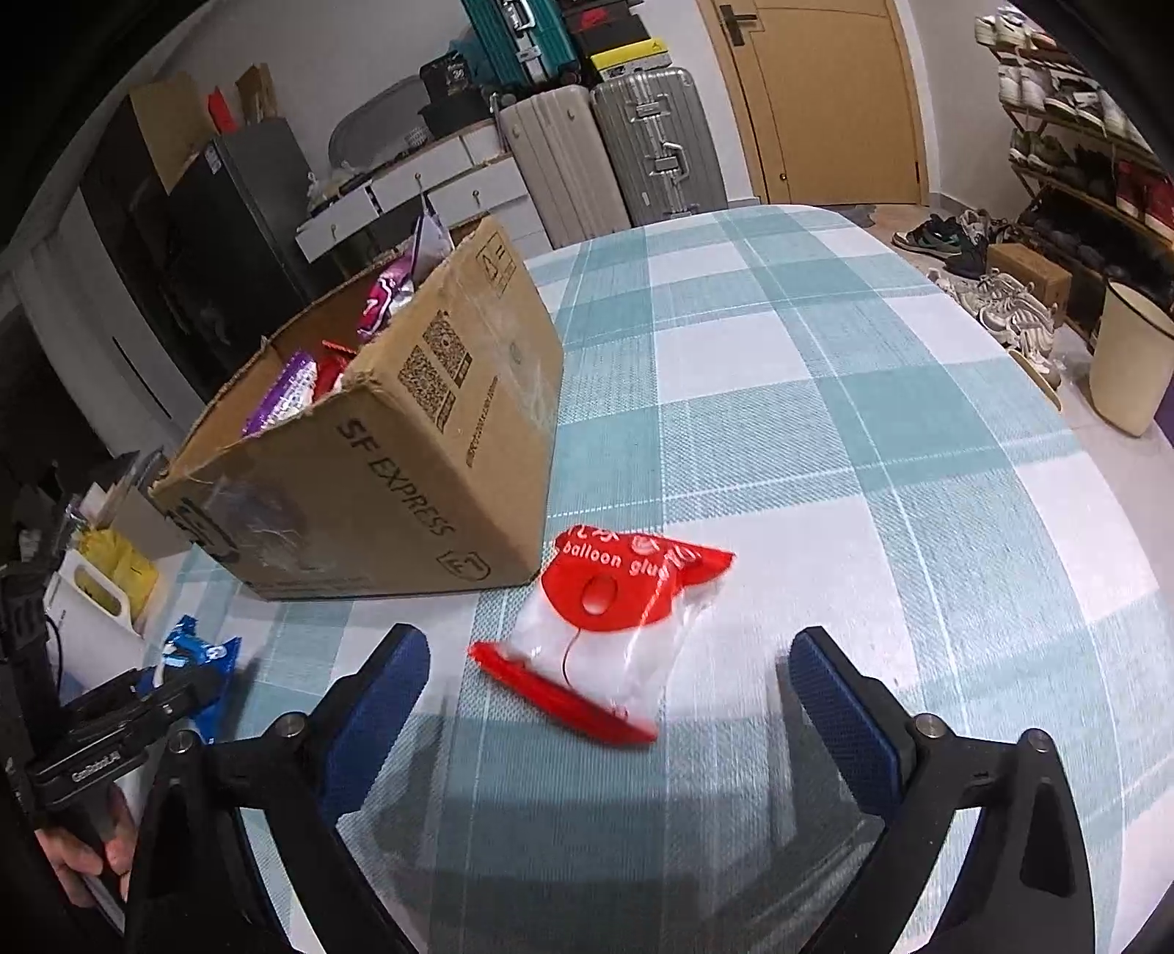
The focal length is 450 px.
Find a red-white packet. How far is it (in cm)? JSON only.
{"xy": [596, 637], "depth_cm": 12.1}
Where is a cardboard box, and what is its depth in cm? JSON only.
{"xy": [409, 481], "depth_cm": 12.3}
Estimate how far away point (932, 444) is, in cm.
15.1
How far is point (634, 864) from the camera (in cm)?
9.5
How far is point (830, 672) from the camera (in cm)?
8.6
